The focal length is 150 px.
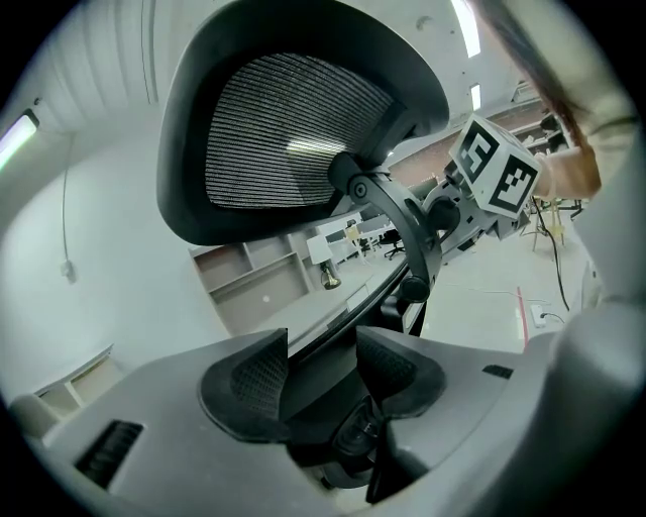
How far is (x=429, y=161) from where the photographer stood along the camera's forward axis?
3.82 m

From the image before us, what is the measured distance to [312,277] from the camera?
1.15m

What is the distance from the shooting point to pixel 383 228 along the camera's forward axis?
2912mm

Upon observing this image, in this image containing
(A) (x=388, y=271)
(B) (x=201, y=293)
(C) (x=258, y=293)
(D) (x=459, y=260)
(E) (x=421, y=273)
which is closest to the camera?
(E) (x=421, y=273)

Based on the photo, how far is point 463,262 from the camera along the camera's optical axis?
1.78 meters

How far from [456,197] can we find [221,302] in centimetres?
110.4

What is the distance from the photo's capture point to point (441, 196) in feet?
0.60

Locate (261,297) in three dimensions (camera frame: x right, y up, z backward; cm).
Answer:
(-42.0, -28.1, -98.5)

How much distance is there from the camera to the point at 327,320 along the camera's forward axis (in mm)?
778

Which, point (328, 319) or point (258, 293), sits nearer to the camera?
point (328, 319)

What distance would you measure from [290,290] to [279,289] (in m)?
0.08

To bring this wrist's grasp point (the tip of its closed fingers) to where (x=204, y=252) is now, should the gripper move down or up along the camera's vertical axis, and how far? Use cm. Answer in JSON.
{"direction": "up", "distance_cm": 7.5}

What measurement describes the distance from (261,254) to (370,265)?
286.7 cm

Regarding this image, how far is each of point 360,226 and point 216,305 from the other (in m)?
3.12

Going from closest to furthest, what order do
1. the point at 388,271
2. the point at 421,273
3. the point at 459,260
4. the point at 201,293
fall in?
the point at 421,273 → the point at 201,293 → the point at 459,260 → the point at 388,271

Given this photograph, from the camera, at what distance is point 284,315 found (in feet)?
3.04

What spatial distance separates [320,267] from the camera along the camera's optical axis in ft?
3.60

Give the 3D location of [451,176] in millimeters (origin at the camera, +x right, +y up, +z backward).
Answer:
(168, 105, -150)

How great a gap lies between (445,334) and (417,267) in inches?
58.17

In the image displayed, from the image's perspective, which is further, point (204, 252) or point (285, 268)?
point (285, 268)

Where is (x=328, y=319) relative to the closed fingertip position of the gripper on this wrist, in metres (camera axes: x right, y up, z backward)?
(0.021, -0.285, -0.670)

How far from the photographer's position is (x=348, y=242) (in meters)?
4.36

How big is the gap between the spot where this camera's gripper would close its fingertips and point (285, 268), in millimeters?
1007

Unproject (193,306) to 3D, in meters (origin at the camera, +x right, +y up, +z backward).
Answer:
(-0.739, -0.285, -0.690)

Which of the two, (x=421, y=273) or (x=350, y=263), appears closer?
(x=421, y=273)

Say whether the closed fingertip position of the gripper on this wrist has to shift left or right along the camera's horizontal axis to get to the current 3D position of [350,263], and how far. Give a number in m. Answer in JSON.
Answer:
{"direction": "right", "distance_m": 0.761}

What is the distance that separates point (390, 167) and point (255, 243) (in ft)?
19.41
